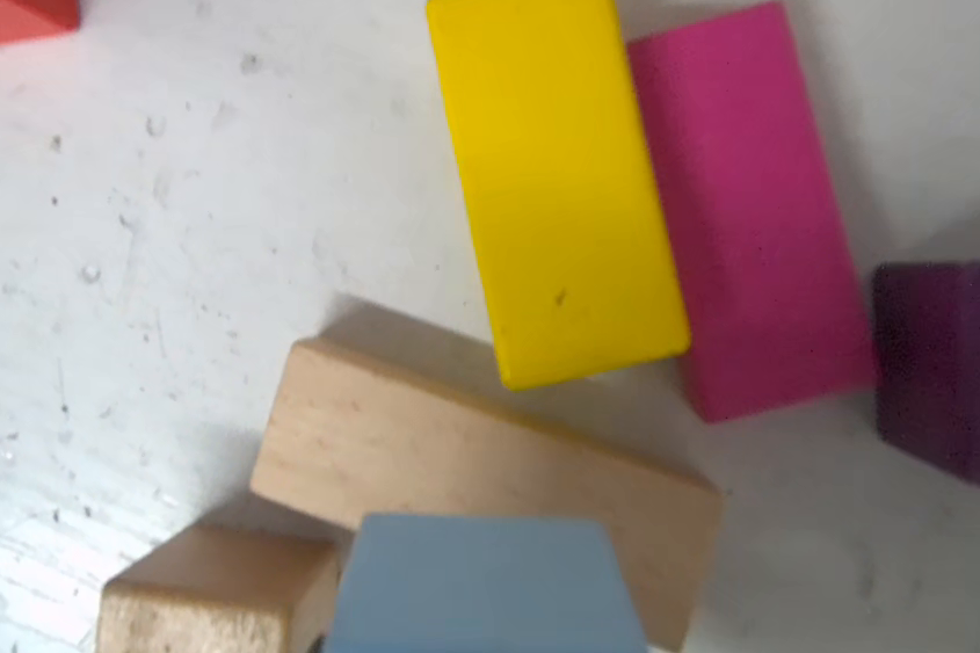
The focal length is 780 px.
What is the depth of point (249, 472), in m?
0.146
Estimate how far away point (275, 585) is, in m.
0.124
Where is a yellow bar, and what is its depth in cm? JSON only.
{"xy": [532, 60], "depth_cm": 11.8}
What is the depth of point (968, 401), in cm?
10.9
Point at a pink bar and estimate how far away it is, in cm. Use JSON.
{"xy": [756, 234], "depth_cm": 12.6}
